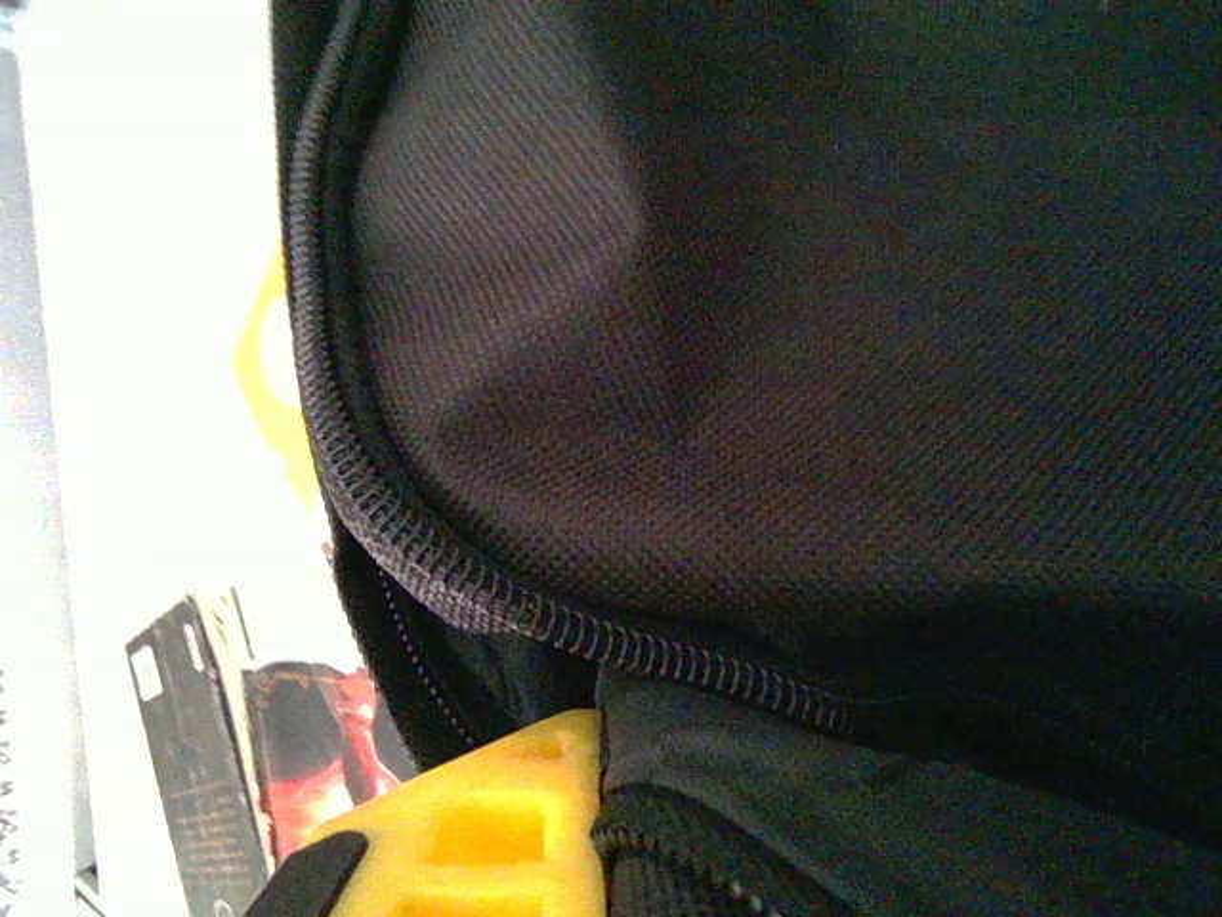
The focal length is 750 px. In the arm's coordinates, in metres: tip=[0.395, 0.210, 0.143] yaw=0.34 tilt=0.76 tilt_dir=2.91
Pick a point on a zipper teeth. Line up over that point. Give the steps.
Zipper teeth: at (434, 568)
Going straight down, the gripper lands at: (918, 580)
Gap right in the image ~ -0.011 m
Gap up in the image ~ 0.025 m
Image right, in the arm's axes = (cos(yaw), sin(yaw)) = (cos(0.34), sin(0.34)) = (0.943, 0.333)
Image up, in the arm's axes = (-sin(yaw), cos(yaw)) = (-0.333, 0.943)
Move = gap right * image right + gap up * image up = -0.011 * (0.943, 0.333) + 0.025 * (-0.333, 0.943) = (-0.019, 0.020) m
Goal = tip + move = (0.395, 0.210) + (-0.019, 0.020) = (0.376, 0.230) m
Distance to move = sqrt((-0.019)**2 + 0.020**2) = 0.028 m
Lined up to begin with (within 0.02 m)? 0.028 >= 0.02, so no
